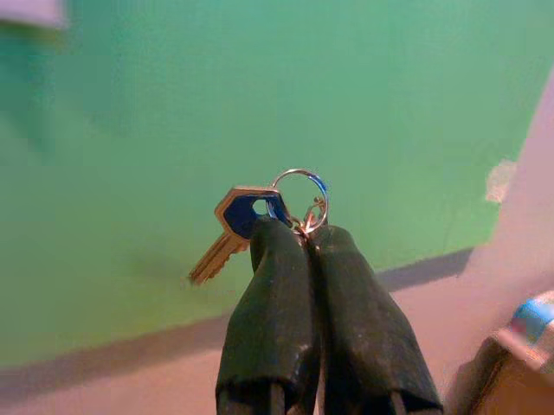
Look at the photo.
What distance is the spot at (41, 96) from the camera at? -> Somewhere near 17.0 cm.
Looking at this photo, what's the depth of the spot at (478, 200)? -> Approximately 36.3 cm.
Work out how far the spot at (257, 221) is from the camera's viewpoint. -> It's 10.2 cm away.
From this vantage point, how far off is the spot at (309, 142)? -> Roughly 24.8 cm.
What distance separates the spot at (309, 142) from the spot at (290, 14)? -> Estimated: 8.1 cm.
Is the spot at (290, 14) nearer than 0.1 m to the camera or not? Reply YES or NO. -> NO
